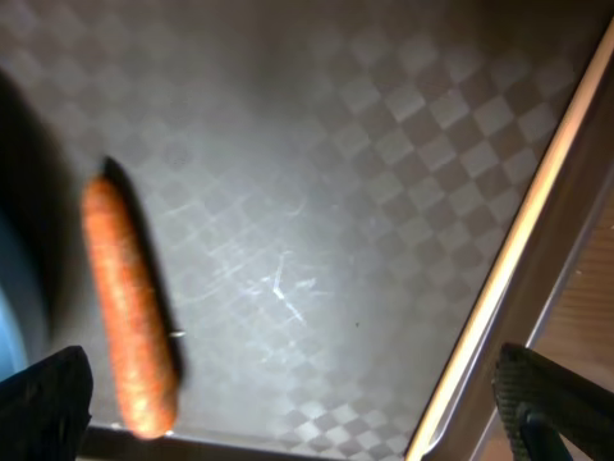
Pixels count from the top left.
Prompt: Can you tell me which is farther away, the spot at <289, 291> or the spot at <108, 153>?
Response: spot at <289, 291>

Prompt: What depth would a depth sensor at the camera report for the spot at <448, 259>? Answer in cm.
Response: 19.3

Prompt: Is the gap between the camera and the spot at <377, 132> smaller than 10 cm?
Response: no

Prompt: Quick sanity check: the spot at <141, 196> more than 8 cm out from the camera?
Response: yes

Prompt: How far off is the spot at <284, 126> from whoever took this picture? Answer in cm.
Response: 16.8

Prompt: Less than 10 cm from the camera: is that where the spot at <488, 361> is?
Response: no

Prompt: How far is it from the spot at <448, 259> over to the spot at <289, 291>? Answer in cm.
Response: 7.5

